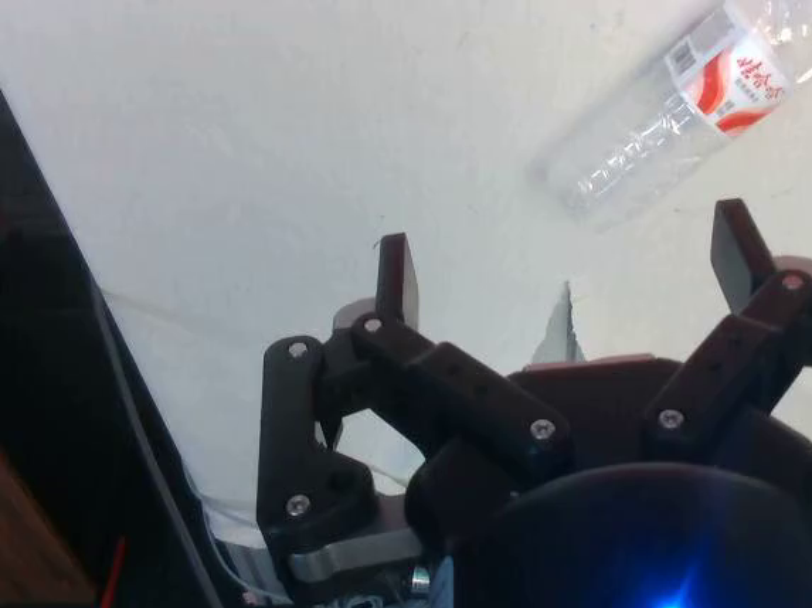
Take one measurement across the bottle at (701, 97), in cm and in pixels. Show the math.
Physical size: about 6.6 cm
Edges: (666, 54), (735, 137)
Size in the image = sqrt((735 - 666)^2 + (137 - 54)^2) = 108 px
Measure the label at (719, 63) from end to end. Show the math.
Physical size: about 6.6 cm
Edges: (692, 31), (764, 116)
Size in the image = sqrt((764 - 692)^2 + (116 - 31)^2) = 111 px
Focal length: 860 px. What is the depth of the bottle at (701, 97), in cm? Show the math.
Depth = focal length * physical size / size in the image = 860 * 6.6 / 108 = 52.6 cm
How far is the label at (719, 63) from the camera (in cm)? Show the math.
Depth = focal length * physical size / size in the image = 860 * 6.6 / 111 = 51.1 cm
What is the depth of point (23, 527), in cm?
98.2
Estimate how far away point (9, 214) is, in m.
1.469
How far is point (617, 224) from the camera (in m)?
0.646
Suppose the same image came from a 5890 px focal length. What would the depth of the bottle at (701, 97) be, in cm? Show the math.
Depth = focal length * physical size / size in the image = 5890 * 6.6 / 108 = 359.9 cm
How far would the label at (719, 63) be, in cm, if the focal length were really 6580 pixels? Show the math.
Depth = focal length * physical size / size in the image = 6580 * 6.6 / 111 = 391.2 cm
